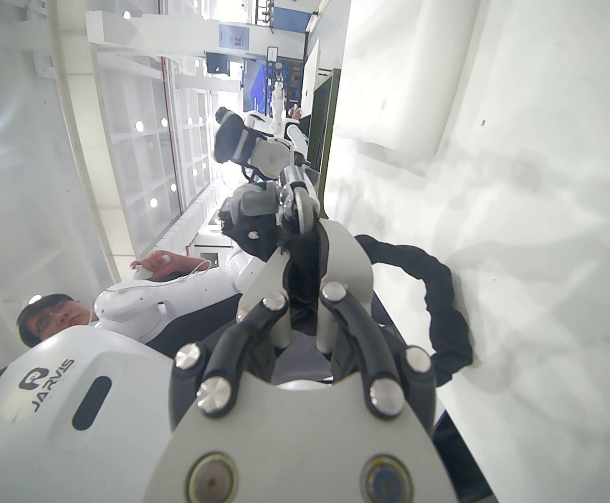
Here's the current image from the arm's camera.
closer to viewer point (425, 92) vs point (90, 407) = Point (425, 92)
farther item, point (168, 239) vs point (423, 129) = Point (168, 239)
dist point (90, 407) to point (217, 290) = 31.4 cm
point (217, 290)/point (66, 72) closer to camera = Point (217, 290)
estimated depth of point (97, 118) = 343.9 cm
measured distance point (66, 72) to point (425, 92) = 538.7 cm
